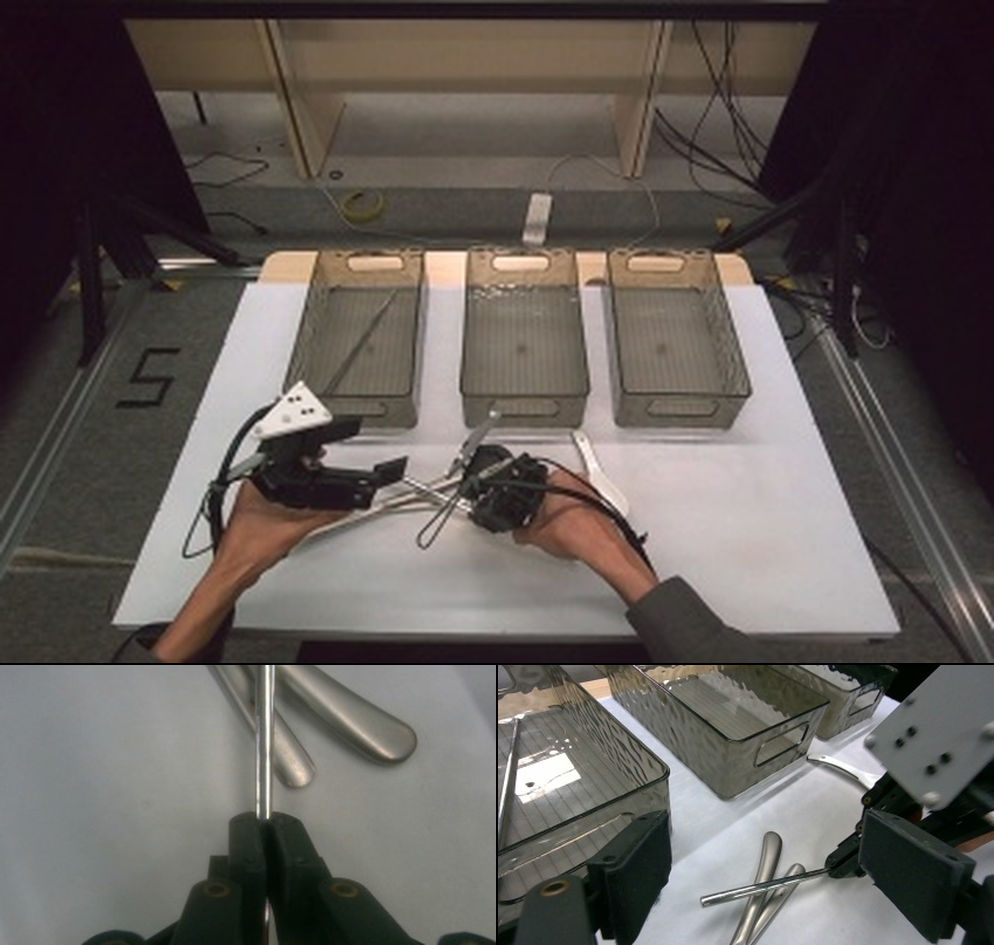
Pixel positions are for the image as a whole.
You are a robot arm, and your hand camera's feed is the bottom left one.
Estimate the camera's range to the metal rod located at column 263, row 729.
117 mm
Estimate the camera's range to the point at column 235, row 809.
118 mm
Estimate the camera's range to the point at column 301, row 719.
124 mm
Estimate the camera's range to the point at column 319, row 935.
68 mm
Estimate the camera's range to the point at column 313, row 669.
122 mm
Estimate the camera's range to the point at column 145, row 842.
116 mm
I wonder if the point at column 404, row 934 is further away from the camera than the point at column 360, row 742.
No
